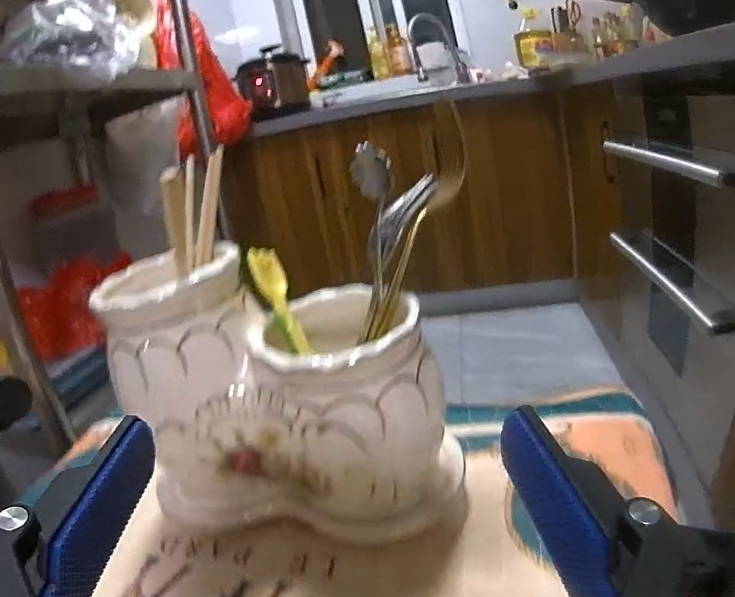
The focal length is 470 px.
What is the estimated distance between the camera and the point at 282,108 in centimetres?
158.5

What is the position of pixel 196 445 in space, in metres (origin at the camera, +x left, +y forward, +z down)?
(0.080, 0.204, 0.070)

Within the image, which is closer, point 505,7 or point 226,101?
point 226,101

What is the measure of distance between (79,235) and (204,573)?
760 millimetres

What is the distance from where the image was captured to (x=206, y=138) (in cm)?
82.7

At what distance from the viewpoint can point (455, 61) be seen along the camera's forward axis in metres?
1.715

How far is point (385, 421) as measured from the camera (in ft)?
0.622

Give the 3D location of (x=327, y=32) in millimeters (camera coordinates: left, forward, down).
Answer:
(169, 1959, -1260)

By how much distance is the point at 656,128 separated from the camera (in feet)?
2.245

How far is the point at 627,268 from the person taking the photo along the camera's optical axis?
3.207 feet

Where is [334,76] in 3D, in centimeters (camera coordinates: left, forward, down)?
(13.9, 198.3, -102.2)

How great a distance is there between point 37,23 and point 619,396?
0.752m

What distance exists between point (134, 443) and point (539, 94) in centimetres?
152.9

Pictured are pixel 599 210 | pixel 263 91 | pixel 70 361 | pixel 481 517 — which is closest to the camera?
pixel 481 517

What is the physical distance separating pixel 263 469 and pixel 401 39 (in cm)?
210.4

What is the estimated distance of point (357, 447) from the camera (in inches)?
7.36

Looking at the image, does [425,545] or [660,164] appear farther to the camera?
[660,164]

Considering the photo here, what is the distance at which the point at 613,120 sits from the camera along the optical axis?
2.964ft

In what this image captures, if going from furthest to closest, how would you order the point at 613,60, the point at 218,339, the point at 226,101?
the point at 226,101 → the point at 613,60 → the point at 218,339

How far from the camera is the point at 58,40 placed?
0.437m

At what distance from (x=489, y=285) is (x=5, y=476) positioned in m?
1.506

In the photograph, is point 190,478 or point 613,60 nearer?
point 190,478

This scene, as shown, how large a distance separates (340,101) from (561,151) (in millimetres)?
969
